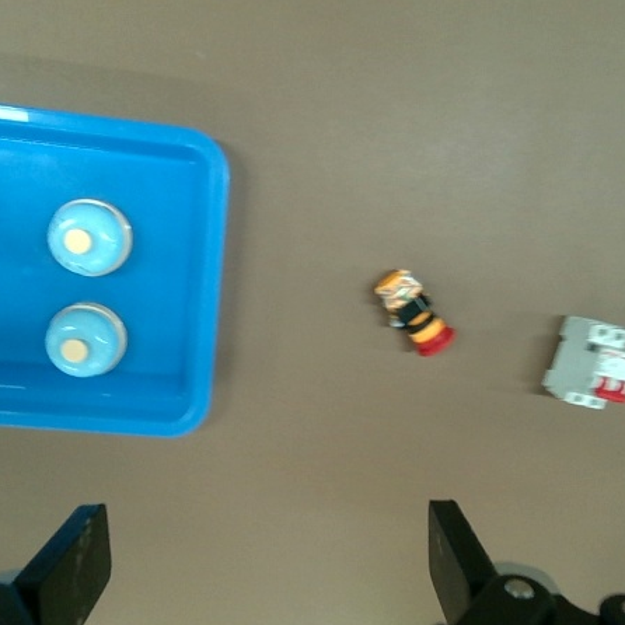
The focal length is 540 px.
Could you tell me the side and height adjustment to line the gripper up with the tray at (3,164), in inches? -> You'd go 9.3 in left and 5.9 in up.
How far in front of the tool tip does the tray sit along the gripper's pointing direction, ignoring sideways offset, in inches? -> That'd be 12.0 in.
